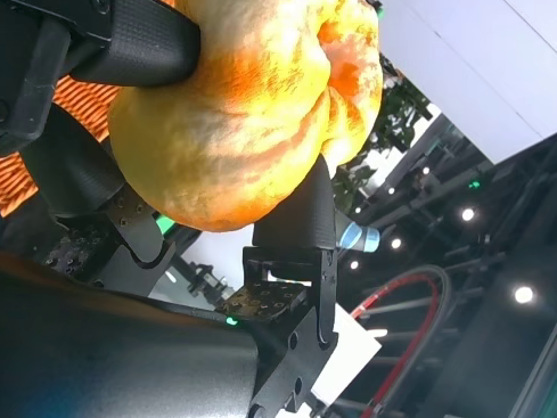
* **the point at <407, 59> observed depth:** 2.71m.
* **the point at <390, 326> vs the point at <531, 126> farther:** The point at <390, 326>.
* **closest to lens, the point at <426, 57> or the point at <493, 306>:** The point at <426, 57>.
